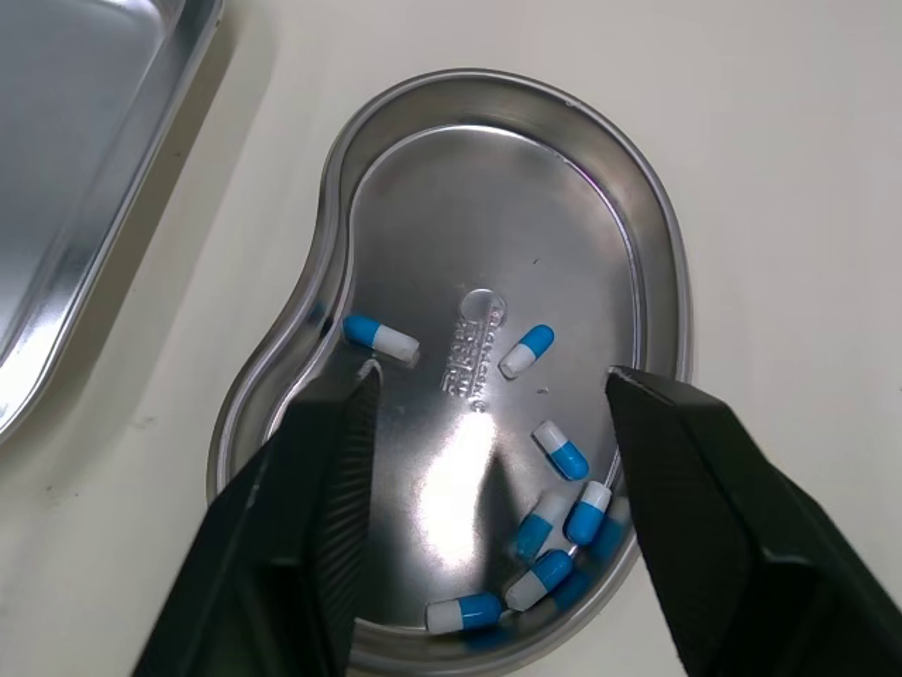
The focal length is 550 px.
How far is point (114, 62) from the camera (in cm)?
19.0
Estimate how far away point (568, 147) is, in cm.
18.7
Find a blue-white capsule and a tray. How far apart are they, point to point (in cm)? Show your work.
Blue-white capsule: pixel (537, 342), depth ≈ 17.0 cm
Tray: pixel (95, 71), depth ≈ 18.8 cm
Difference in the image plane ≈ 17.7 cm
Depth difference = 18.8 - 17.0 = 1.8 cm
Straight-line distance = sqrt(difference in the image plane^2 + depth difference^2) = sqrt(17.7^2 + 1.8^2) = 17.8 cm
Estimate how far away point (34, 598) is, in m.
0.136
